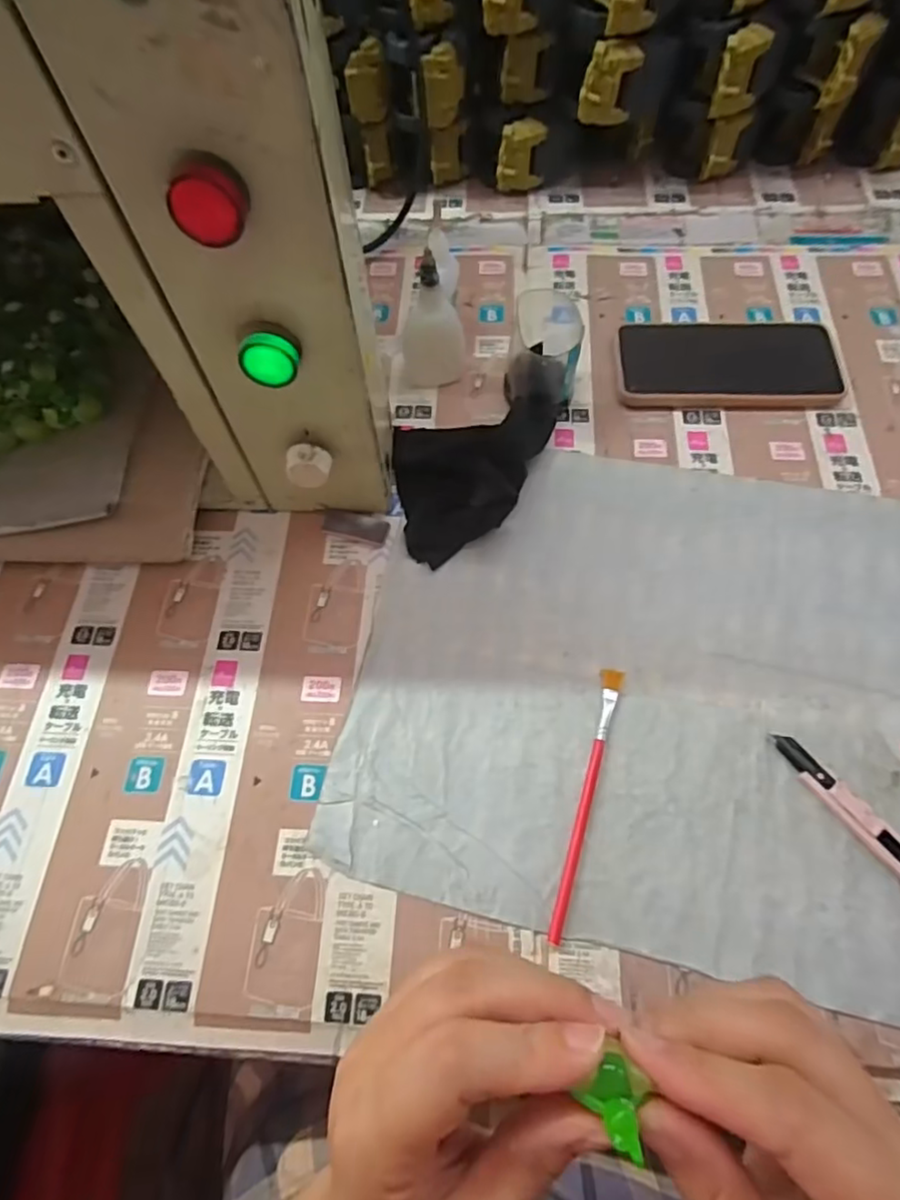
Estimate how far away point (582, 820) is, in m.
0.337
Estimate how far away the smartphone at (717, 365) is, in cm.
47.3
